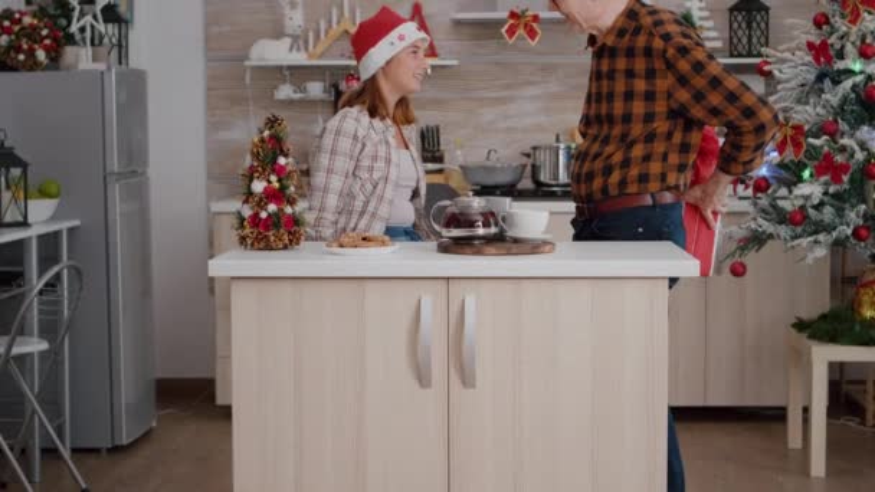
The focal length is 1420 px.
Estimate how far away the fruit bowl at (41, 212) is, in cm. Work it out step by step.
Edge pixels: (27, 202), (59, 202)
Physical size ≈ 10.8 cm
Size in pixels = 59 - 27 = 32 px
Depth = focal length × physical size / size in pixels = 1420 × 10.8 / 32 = 479.3 cm
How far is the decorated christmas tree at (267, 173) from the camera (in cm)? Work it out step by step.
Edge pixels: (271, 114), (270, 250)
Physical size ≈ 30.1 cm
Size in pixels = √((271 - 270)² + (250 - 114)²) = 136 px
Depth = focal length × physical size / size in pixels = 1420 × 30.1 / 136 = 314.3 cm
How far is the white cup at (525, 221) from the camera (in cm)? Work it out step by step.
Edge pixels: (502, 220), (548, 223)
Physical size ≈ 10.1 cm
Size in pixels = √((548 - 502)² + (223 - 220)²) = 46 px
Depth = focal length × physical size / size in pixels = 1420 × 10.1 / 46 = 311.8 cm
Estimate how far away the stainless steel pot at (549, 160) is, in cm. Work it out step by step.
Edge pixels: (557, 133), (557, 188)
Physical size ≈ 22.5 cm
Size in pixels = 188 - 133 = 55 px
Depth = focal length × physical size / size in pixels = 1420 × 22.5 / 55 = 580.9 cm
